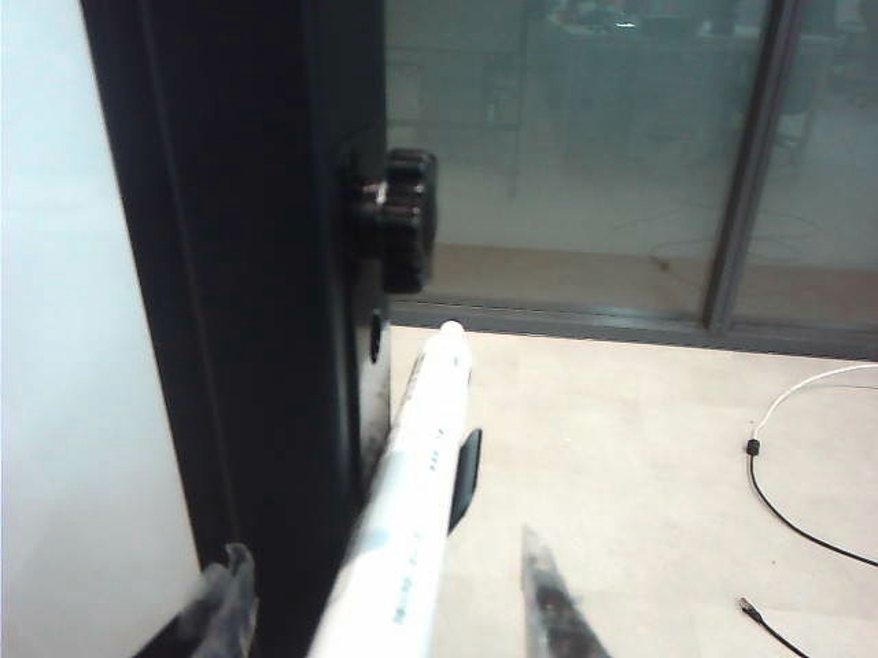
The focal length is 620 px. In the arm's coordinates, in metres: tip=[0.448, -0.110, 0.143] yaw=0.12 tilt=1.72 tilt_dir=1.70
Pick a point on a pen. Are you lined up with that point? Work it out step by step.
Pen: at (410, 507)
Going straight down, the gripper lands at: (388, 569)
Gap right in the image ≈ 0.003 m
Gap up in the image ≈ 0.009 m
Image right, in the arm's axes = (cos(yaw), sin(yaw)) = (cos(0.12), sin(0.12)) = (0.993, 0.120)
Image up, in the arm's axes = (-sin(yaw), cos(yaw)) = (-0.120, 0.993)
Move = gap right · image right + gap up · image up = 0.003 · (0.993, 0.120) + 0.009 · (-0.120, 0.993) = (0.002, 0.009) m
New position = tip + move = (0.448, -0.110) + (0.002, 0.009) = (0.450, -0.101) m
Distance to move = √(0.002² + 0.009²) = 0.009 m
Lined up (within 0.02 m)? 0.009 < 0.02, so yes
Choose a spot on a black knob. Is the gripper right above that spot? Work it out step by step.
Black knob: at (397, 221)
Going straight down, the gripper lands at: (388, 569)
Gap right in the image ≈ 0.000 m
Gap up in the image ≈ 0.013 m
Image right, in the arm's axes = (cos(yaw), sin(yaw)) = (cos(0.12), sin(0.12)) = (0.993, 0.120)
Image up, in the arm's axes = (-sin(yaw), cos(yaw)) = (-0.120, 0.993)
Move = gap right · image right + gap up · image up = 0.000 · (0.993, 0.120) + 0.013 · (-0.120, 0.993) = (-0.002, 0.013) m
New position = tip + move = (0.448, -0.110) + (-0.002, 0.013) = (0.446, -0.097) m
Distance to move = √((-0.002)² + 0.013²) = 0.013 m
Lined up (within 0.02 m)? 0.013 < 0.02, so yes
